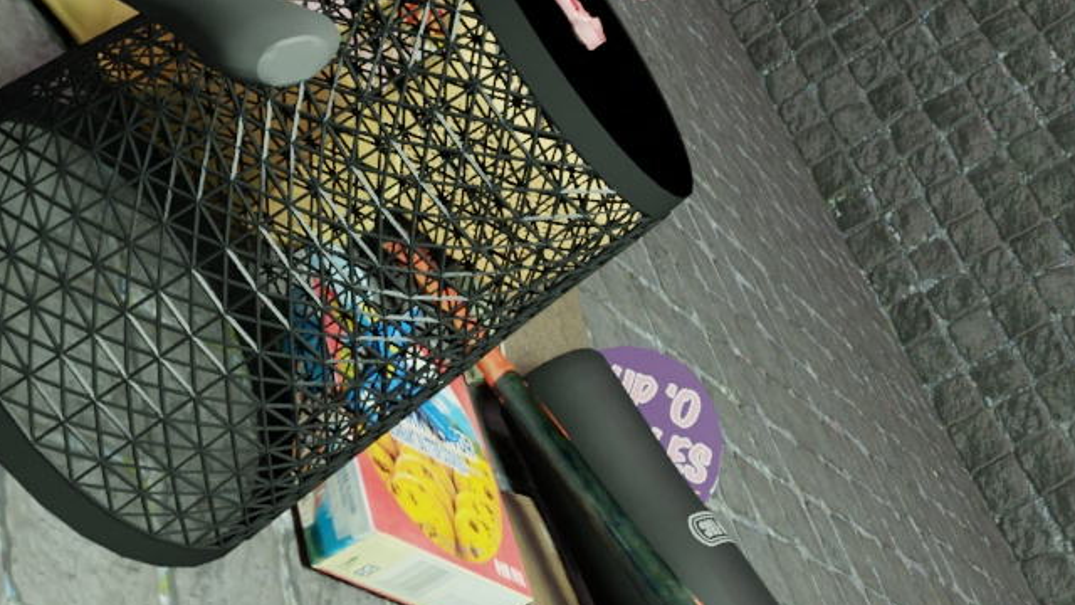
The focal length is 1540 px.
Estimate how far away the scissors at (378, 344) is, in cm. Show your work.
Opposite edges: (368, 245), (368, 422)
True span across the view ≈ 8.8 cm
Span in pixels = 422 - 245 = 177 px
Depth = focal length · true span / span in pixels = 1540 · 8.8 / 177 = 76.6 cm
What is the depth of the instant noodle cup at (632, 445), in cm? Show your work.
Opposite edges: (577, 348), (741, 561)
True span across the view ≈ 17.6 cm
Span in pixels = √((741 - 577)² + (561 - 348)²) = 269 px
Depth = focal length · true span / span in pixels = 1540 · 17.6 / 269 = 100.8 cm
